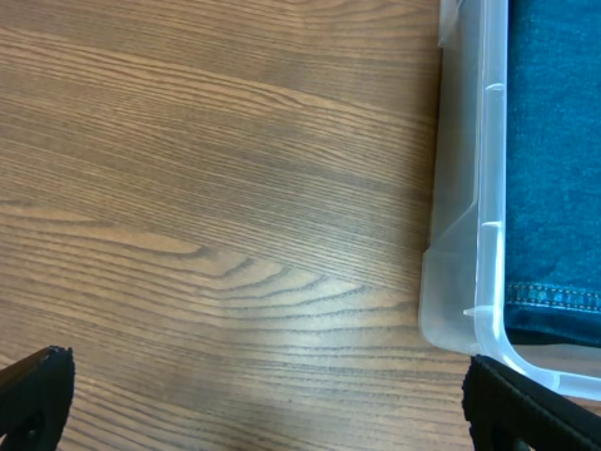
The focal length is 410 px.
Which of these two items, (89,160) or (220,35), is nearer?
(89,160)

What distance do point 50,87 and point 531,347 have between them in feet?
1.421

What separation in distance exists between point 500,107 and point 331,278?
0.554ft

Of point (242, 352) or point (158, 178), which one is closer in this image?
point (242, 352)

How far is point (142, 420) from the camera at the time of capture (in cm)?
28.8

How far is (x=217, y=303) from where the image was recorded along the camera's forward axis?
31.6 cm

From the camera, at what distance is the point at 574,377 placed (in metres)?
0.192

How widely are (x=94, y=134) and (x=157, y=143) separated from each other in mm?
57

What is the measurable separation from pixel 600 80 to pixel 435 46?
17.0cm

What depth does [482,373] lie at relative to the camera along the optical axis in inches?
3.59

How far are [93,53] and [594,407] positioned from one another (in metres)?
0.514

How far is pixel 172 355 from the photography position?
0.302 metres

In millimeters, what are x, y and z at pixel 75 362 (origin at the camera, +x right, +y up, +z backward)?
(-171, -104, -294)

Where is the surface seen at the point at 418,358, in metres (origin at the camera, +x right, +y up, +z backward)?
(0.089, -0.102, -0.318)

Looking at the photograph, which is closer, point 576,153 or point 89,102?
point 576,153

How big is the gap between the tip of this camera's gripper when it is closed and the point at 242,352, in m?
0.225

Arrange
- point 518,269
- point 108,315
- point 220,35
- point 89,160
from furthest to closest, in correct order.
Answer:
point 220,35
point 89,160
point 108,315
point 518,269

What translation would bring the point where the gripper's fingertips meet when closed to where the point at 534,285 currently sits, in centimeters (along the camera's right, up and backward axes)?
(13.9, 0.1, -14.2)

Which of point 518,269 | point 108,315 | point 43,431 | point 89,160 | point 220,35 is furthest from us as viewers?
point 220,35

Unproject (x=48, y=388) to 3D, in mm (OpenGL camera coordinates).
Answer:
(-53, -35, -81)

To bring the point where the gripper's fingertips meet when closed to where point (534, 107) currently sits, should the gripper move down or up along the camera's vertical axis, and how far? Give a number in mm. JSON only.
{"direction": "up", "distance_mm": 106}

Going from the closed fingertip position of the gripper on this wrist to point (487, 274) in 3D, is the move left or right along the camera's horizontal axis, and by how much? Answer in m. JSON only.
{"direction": "right", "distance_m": 0.098}

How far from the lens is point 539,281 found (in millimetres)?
238

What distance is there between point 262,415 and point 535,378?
0.610 feet

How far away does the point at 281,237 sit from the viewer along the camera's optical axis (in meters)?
0.335

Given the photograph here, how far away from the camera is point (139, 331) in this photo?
30.4 cm

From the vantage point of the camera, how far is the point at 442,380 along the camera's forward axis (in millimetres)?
315
